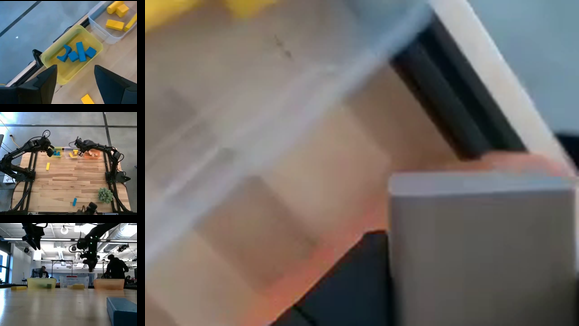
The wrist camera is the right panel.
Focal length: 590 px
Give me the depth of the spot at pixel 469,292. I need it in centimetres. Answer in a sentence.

The camera sees the spot at pixel 469,292 at a depth of 8.5 cm.

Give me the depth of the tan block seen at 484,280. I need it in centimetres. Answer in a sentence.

The camera sees the tan block seen at 484,280 at a depth of 8.5 cm.

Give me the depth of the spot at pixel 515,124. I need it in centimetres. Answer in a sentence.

The camera sees the spot at pixel 515,124 at a depth of 23.7 cm.

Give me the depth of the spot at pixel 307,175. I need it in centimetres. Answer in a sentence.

The camera sees the spot at pixel 307,175 at a depth of 23.0 cm.

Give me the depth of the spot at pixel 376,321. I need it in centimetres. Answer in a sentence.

The camera sees the spot at pixel 376,321 at a depth of 8.1 cm.

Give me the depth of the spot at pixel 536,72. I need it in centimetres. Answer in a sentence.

The camera sees the spot at pixel 536,72 at a depth of 129.3 cm.

